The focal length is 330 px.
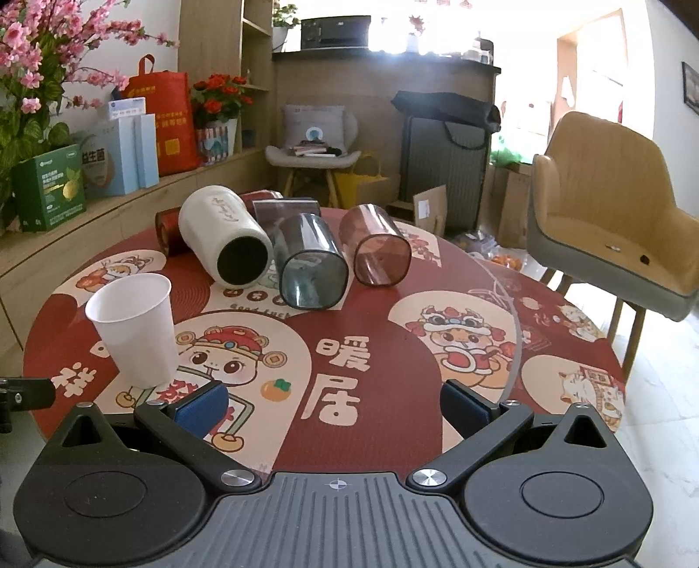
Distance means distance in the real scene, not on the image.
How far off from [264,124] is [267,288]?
5.749ft

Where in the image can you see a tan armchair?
(612,219)

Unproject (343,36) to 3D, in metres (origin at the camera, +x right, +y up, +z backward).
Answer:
(0.037, 1.554, -1.415)

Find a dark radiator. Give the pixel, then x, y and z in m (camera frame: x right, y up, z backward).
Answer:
(446,166), at (0.560, 0.709, -1.498)

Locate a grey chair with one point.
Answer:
(313, 160)

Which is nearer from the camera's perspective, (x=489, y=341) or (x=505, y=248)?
(x=489, y=341)

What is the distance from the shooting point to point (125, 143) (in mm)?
693

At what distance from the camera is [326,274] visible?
0.278 metres

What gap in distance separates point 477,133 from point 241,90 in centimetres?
115.6

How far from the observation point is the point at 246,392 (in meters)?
0.206

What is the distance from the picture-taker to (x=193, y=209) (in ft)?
1.097

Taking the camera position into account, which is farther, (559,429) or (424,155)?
(424,155)

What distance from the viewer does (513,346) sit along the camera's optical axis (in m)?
0.259

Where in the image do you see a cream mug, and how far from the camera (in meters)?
(225, 238), 0.283 meters

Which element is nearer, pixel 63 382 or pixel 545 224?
pixel 63 382

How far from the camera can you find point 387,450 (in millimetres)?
173

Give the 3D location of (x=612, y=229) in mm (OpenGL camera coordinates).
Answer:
(855, 235, -719)

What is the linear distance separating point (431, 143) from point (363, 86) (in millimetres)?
539

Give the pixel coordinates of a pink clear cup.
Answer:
(378, 249)

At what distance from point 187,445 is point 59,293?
39.9 cm

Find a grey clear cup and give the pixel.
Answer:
(310, 264)

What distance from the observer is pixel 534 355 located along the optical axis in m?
0.333

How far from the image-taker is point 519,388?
0.287 m
